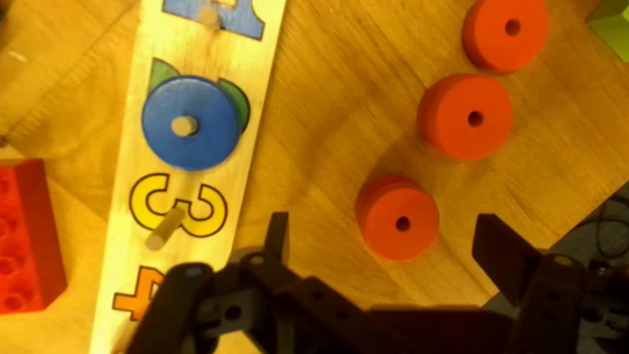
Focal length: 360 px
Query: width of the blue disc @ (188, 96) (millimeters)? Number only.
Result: 37
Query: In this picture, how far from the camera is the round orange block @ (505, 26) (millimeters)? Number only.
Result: 160
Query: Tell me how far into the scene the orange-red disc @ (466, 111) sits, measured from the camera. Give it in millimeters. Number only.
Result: 156
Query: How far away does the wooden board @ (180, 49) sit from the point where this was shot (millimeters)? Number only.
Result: 143
